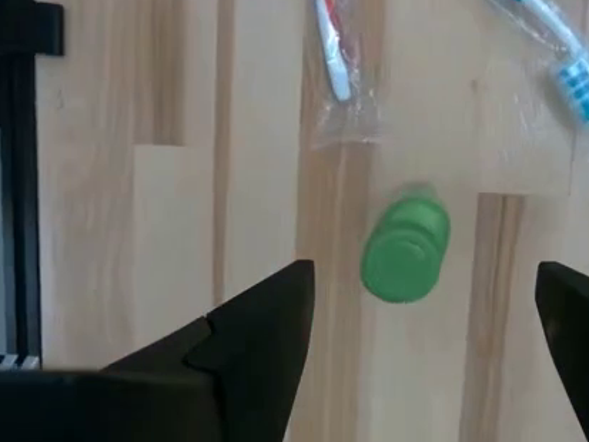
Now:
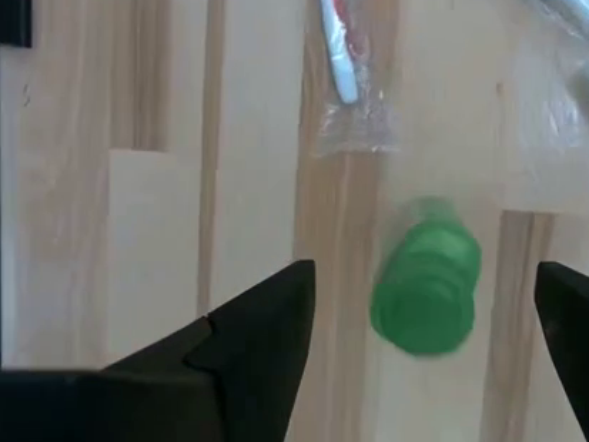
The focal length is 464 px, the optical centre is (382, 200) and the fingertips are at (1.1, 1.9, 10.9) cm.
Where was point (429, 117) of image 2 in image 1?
[414, 112]
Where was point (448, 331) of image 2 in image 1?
[421, 280]
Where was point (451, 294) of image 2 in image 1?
[425, 254]
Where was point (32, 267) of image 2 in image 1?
[67, 252]
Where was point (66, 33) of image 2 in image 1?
[94, 42]
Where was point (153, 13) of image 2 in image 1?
[170, 24]
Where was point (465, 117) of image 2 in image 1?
[445, 111]
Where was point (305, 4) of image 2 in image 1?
[304, 15]
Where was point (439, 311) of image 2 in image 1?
[416, 268]
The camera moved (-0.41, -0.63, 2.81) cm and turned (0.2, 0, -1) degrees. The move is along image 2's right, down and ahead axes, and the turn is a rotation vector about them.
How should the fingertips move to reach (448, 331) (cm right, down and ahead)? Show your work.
In image 1: (421, 280)
Lens distortion: small
With the camera's turn undone = (421, 280) rotated by (-0.2, 0, 1) degrees = (420, 282)
Disparity in y = 282 - 331 = -49 px
Pixels from centre = 282 - 200 = 82 px
Depth = (focal length * move down - pixels from centre * move ahead) / disparity = (464 * (-0.63) - 82 * 2.81) / (-49) = (-292.32 - 230.42) / (-49) = -522.74 / (-49) = 10.7 cm
Right of the camera = (x - centre x) * depth / focal length = (448 - 382) * 10.7 / 464 = 1.5 cm
Down from the camera = (y - centre y) * depth / focal length = (331 - 200) * 10.7 / 464 = 3.0 cm
Offset = (right, down, depth) - fingertips = (1.5, 3.0, 10.7) - (1.1, 1.9, 10.9) = (0.4, 1.1, -0.2) cm
Would closing now pinch that exact spot? maybe
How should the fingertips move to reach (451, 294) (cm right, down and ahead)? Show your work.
In image 1: (425, 254)
Lens distortion: small
With the camera's turn undone = (425, 254) rotated by (-0.2, 0, 1) degrees = (424, 256)
Disparity in y = 256 - 294 = -38 px
Pixels from centre = 256 - 200 = 56 px
Depth = (focal length * move down - pixels from centre * move ahead) / disparity = (464 * (-0.63) - 56 * 2.81) / (-38) = (-292.32 - 157.36) / (-38) = -449.68 / (-38) = 11.8 cm
Right of the camera = (x - centre x) * depth / focal length = (451 - 382) * 11.8 / 464 = 1.8 cm
Down from the camera = (y - centre y) * depth / focal length = (294 - 200) * 11.8 / 464 = 2.4 cm
Offset = (right, down, depth) - fingertips = (1.8, 2.4, 11.8) - (1.1, 1.9, 10.9) = (0.7, 0.5, 0.9) cm
Would closing now pinch that exact spot? maybe
